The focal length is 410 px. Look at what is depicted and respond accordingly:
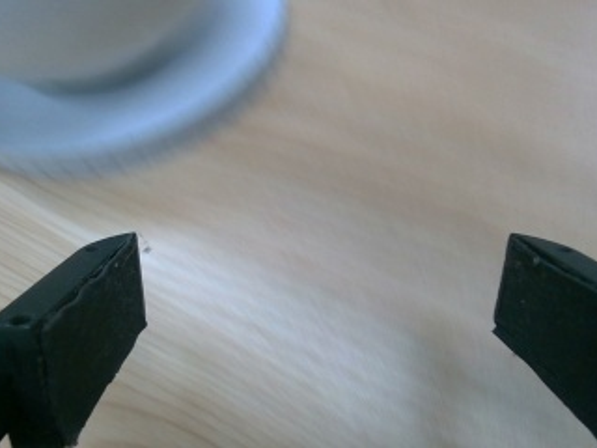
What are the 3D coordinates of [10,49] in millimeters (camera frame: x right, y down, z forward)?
(-88, -53, 120)

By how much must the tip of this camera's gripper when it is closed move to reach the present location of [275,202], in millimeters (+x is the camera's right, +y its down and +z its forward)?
(-14, -14, 38)

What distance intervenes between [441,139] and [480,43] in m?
0.062

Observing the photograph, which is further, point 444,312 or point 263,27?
point 263,27

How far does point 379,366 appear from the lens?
0.122 metres

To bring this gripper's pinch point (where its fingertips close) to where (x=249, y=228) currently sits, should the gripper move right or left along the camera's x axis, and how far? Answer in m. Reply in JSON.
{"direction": "left", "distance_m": 0.023}

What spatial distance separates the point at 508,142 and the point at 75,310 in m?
0.159

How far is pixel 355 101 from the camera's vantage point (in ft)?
0.569

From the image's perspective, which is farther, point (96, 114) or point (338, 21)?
point (338, 21)

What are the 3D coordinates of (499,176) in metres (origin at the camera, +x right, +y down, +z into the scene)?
(0.075, -0.018, 0.153)

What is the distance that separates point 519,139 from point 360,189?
2.64 inches

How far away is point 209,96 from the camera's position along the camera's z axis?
0.157 meters

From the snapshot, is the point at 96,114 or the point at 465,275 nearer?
the point at 465,275

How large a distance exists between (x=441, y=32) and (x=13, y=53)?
17.5 centimetres

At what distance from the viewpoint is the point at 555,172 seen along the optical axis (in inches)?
6.03

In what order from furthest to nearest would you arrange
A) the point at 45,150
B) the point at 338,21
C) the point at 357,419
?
1. the point at 338,21
2. the point at 45,150
3. the point at 357,419

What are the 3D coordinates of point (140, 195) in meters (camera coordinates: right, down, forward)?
(-0.061, -0.011, 0.154)

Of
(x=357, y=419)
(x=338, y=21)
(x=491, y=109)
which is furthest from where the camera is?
(x=338, y=21)

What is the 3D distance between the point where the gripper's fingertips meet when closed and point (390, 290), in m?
0.036

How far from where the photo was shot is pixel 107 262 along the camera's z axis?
78mm

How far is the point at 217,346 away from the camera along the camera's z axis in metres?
0.126

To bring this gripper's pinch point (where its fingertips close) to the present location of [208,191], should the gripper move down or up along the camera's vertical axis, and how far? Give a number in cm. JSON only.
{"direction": "up", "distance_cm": 1.9}

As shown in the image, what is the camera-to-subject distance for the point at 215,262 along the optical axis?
13.9cm

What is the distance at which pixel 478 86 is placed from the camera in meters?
0.175

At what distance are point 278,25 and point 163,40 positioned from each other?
2.09 inches

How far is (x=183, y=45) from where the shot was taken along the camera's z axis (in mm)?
170

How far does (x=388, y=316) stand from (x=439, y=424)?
0.107 ft
